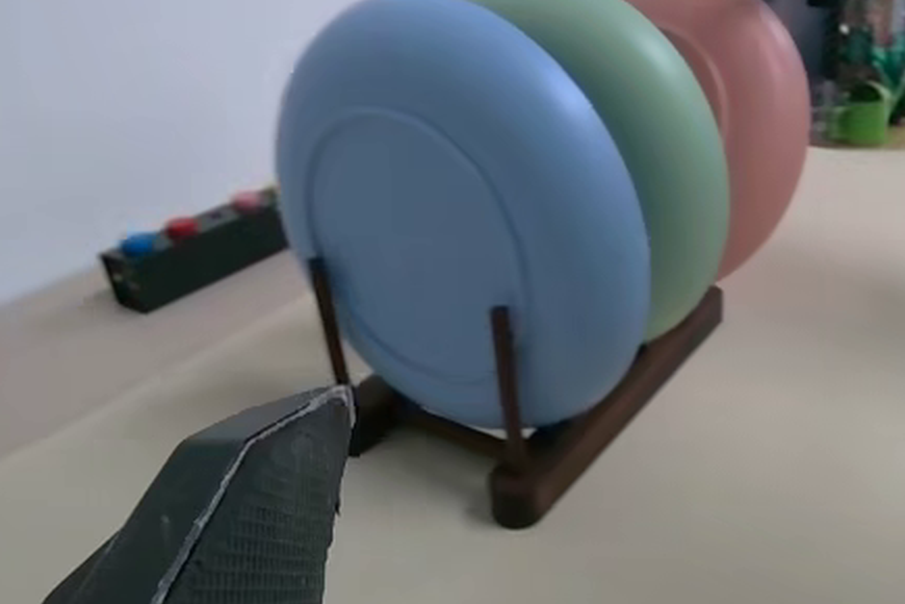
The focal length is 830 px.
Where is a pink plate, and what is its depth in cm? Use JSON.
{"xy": [741, 57], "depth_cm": 42.0}
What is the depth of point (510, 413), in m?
0.331
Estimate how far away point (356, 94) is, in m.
0.303
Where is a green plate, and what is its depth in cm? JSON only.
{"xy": [650, 101], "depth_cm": 32.8}
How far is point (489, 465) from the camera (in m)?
0.387
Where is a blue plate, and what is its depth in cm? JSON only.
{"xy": [456, 184], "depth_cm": 29.4}
